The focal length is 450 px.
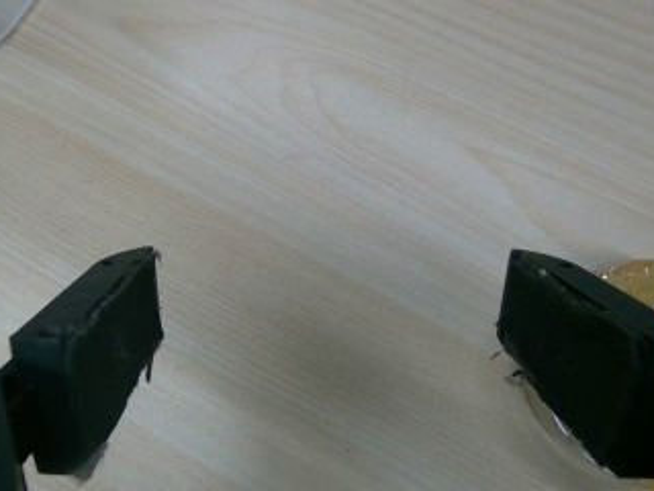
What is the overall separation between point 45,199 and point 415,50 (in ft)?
0.54

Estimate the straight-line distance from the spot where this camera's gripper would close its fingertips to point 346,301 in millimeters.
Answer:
55

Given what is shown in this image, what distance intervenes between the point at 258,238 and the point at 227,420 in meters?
0.07

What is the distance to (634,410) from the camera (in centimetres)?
6.8

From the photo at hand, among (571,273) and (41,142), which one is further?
(41,142)

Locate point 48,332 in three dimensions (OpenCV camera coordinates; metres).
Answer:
(-0.040, 0.012, 0.060)

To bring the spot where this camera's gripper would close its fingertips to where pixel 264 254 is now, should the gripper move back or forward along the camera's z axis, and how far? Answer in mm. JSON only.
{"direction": "forward", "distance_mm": 54}

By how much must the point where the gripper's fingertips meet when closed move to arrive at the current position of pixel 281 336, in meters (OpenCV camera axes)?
(-0.017, 0.027, 0.048)

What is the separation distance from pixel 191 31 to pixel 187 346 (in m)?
0.13

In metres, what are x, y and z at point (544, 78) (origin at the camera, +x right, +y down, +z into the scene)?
(0.091, -0.070, 0.193)

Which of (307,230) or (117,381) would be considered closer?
(117,381)

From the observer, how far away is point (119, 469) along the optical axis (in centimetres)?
14.6

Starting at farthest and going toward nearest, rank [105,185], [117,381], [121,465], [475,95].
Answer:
1. [475,95]
2. [105,185]
3. [121,465]
4. [117,381]

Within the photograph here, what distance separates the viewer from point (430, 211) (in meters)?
0.18

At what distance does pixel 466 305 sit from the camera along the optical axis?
0.553 ft

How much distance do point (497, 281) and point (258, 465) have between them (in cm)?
10.9

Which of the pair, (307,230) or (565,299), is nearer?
(565,299)

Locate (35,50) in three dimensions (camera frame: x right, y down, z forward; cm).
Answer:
(-12.4, -8.3, 17.8)

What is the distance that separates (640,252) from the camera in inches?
7.04

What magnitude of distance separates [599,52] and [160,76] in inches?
7.34

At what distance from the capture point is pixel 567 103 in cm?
19.1

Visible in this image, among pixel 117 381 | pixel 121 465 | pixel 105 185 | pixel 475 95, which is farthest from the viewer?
pixel 475 95

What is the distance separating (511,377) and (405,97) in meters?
0.12

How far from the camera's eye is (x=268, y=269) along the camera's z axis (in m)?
0.17

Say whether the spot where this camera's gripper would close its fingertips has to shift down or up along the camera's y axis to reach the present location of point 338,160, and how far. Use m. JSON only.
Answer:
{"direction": "up", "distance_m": 0.040}

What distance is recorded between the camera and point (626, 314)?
7.2 cm

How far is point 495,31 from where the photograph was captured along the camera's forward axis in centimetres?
19.6
